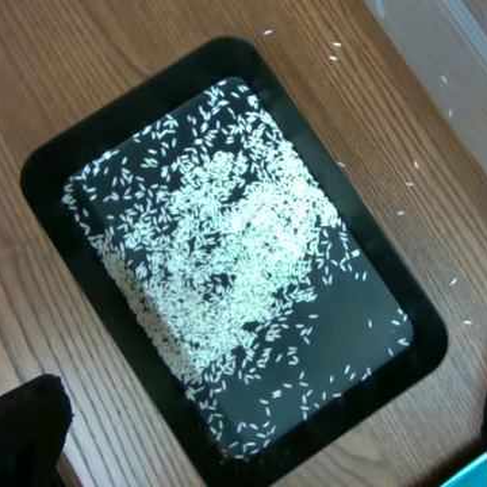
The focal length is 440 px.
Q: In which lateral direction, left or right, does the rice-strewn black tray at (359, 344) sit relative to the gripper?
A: right
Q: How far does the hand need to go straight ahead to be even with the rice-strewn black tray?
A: 0.187 m
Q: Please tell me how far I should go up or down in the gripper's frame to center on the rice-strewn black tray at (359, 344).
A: down 0.136 m
